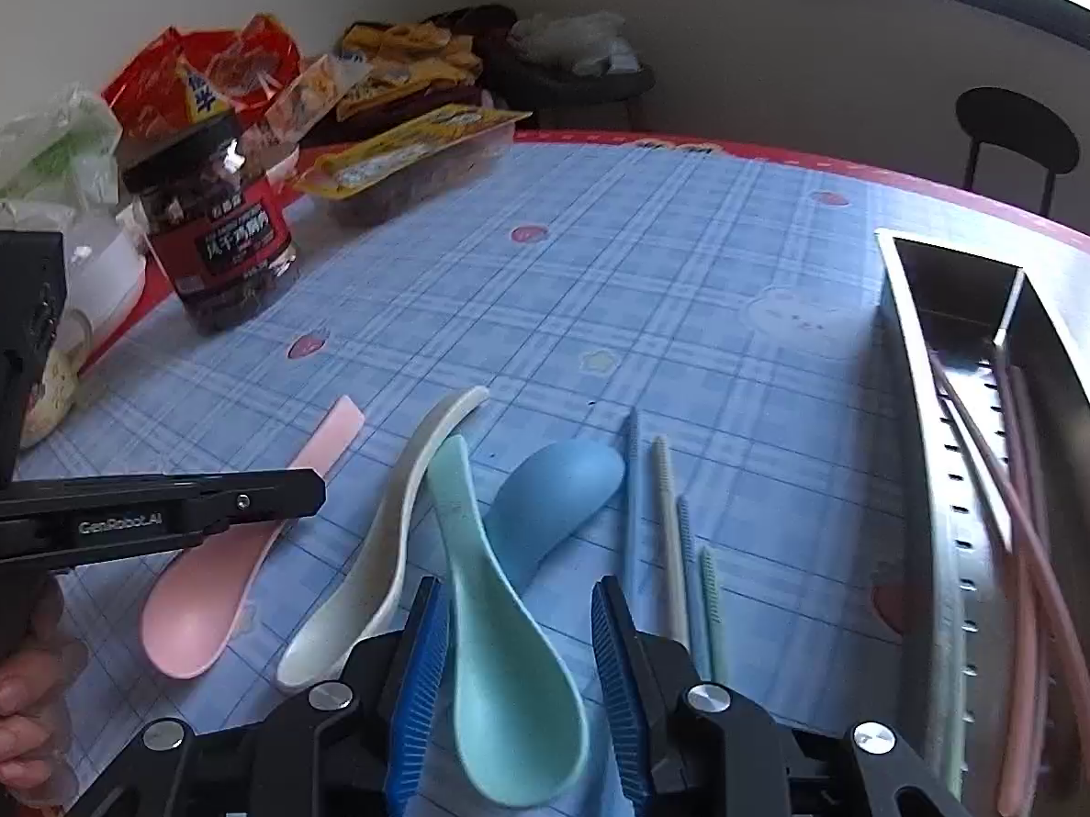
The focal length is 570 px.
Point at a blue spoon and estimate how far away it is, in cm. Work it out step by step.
Pixel: (557, 496)
Edges: (514, 470), (578, 532)
Apparent size = √((578 − 514)² + (532 − 470)²) = 89 px
True size ≈ 3.2 cm
Depth = focal length × true size / apparent size = 570 × 3.2 / 89 = 20.5 cm
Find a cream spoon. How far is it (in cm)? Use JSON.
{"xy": [372, 569], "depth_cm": 18.8}
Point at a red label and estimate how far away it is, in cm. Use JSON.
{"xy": [218, 241], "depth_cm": 31.7}
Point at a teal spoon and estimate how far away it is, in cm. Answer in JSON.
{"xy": [511, 709], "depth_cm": 14.4}
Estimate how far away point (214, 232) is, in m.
0.313
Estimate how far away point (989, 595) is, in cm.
14.0
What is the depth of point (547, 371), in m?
0.259
